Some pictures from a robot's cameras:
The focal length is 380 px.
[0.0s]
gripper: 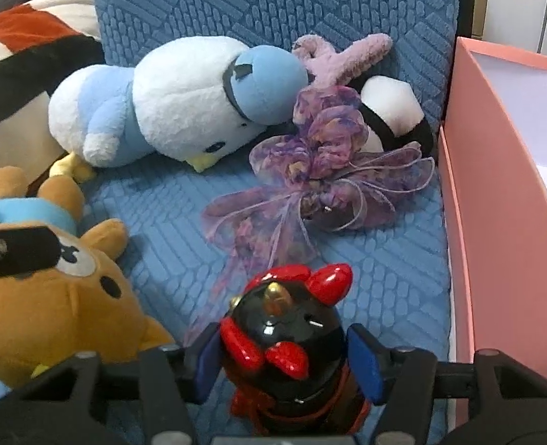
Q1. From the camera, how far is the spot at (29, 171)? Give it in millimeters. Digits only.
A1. 327

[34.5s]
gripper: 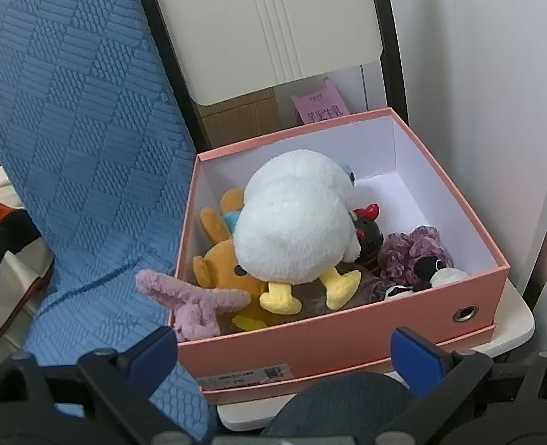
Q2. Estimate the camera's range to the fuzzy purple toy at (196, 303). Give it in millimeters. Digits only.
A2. 324

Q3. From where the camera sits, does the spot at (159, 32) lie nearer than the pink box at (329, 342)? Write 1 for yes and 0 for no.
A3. 0

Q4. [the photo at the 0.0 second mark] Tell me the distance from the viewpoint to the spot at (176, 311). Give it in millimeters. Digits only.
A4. 237

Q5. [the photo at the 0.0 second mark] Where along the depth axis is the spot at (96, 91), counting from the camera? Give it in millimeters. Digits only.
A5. 307

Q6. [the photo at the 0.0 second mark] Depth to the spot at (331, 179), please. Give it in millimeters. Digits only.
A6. 253

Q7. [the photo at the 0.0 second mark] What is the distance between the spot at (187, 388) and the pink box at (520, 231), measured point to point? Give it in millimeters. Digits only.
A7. 144

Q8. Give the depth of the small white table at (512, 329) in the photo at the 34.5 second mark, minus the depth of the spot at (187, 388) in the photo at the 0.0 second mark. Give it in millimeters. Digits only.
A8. 243

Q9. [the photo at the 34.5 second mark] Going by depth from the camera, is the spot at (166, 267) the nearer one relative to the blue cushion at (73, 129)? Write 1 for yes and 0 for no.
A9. 0

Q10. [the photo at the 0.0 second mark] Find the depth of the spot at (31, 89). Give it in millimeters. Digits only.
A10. 327

